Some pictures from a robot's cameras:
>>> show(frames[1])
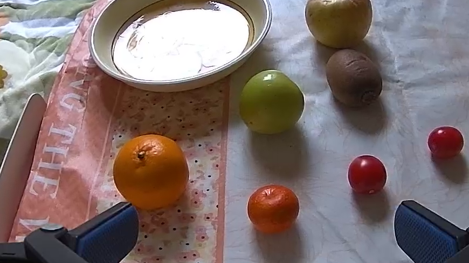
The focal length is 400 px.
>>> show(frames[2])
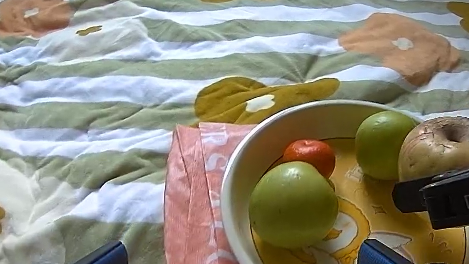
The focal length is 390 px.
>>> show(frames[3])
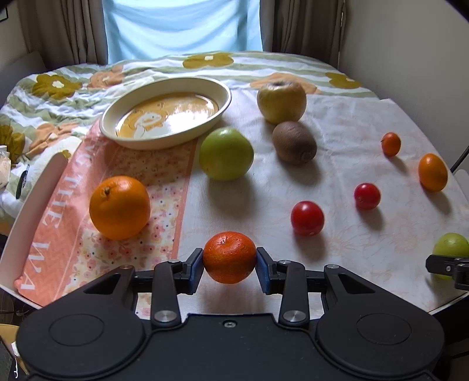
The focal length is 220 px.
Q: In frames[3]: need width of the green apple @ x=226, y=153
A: 5.5 centimetres.
